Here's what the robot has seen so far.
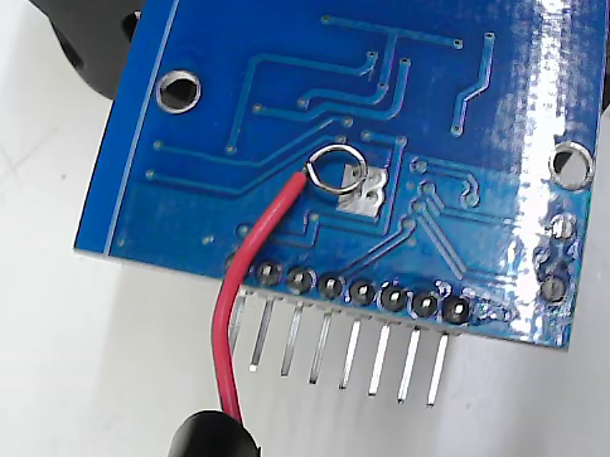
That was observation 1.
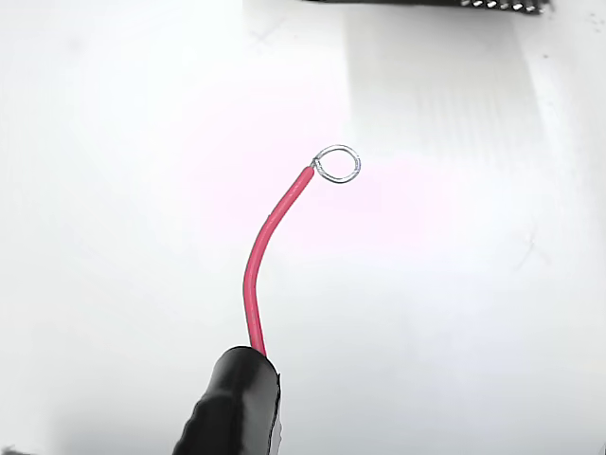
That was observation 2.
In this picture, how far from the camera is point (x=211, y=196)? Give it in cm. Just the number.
27.8

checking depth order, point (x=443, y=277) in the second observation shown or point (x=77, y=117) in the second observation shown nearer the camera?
point (x=443, y=277) in the second observation shown

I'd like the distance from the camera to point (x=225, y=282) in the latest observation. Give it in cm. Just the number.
26.1

